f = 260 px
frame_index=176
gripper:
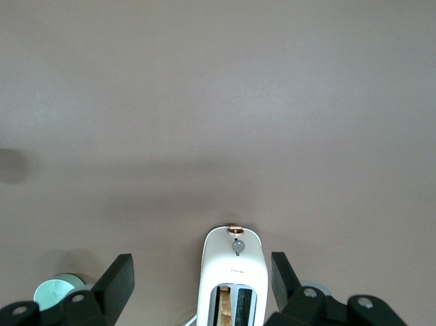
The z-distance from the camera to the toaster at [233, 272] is 48.8 cm.
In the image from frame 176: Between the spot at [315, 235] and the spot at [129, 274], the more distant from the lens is the spot at [315, 235].
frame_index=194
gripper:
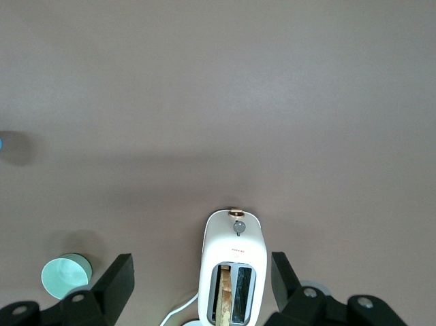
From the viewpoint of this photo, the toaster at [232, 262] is 52.0 cm away.
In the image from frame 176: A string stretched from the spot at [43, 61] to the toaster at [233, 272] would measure 62.2 cm.
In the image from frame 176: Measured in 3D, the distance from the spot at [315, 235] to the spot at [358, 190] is 14.9 cm.
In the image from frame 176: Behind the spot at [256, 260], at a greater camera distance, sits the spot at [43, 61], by 9.1 cm.
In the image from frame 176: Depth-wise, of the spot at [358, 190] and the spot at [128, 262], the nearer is the spot at [128, 262].
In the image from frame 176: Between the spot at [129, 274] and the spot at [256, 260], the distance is 40.2 cm.
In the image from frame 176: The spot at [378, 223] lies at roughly 63.1 cm from the camera.
